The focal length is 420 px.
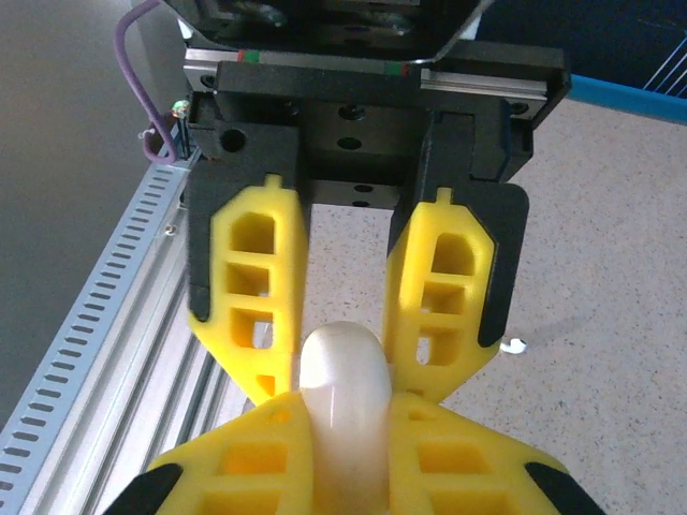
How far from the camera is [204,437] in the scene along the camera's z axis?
0.234 ft

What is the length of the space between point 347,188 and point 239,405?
0.884ft

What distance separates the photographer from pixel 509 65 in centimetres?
10.2

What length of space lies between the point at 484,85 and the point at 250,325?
8.6 centimetres

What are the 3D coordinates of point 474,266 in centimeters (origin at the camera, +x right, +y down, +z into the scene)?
(3.1, 0.1, 9.9)

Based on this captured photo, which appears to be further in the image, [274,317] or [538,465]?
[274,317]

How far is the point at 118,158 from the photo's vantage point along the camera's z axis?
46.2cm

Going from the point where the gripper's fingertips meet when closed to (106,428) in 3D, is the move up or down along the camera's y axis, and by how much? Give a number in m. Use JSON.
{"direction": "down", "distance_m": 0.097}

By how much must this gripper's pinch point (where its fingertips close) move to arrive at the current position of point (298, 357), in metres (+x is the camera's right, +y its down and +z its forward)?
(-0.013, -0.011, 0.011)

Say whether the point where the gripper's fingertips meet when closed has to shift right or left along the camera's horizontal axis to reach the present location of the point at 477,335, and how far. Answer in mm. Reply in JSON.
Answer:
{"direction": "right", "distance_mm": 30}

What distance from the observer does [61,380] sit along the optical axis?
340 mm

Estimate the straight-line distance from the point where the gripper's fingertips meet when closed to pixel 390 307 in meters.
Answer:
0.029

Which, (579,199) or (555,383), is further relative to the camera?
(579,199)

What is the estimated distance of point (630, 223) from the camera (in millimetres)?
507

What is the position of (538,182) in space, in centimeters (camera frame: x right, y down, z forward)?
(24.2, -9.9, 52.3)

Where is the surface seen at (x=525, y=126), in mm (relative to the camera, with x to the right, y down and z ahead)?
(50, -38, 116)

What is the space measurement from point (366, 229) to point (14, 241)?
1.131 feet

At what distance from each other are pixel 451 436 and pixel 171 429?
12.69 inches

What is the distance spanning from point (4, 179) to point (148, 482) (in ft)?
1.655

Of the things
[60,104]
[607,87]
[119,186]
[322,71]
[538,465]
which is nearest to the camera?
[538,465]

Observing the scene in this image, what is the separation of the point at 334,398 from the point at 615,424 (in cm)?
40.6

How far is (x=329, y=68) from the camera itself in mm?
101

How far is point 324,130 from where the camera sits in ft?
0.359

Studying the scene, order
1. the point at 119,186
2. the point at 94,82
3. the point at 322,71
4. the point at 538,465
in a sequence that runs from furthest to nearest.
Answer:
the point at 94,82, the point at 119,186, the point at 322,71, the point at 538,465

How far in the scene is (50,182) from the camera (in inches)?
17.12

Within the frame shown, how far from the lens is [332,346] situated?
9.0 cm

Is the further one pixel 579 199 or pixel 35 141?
pixel 579 199
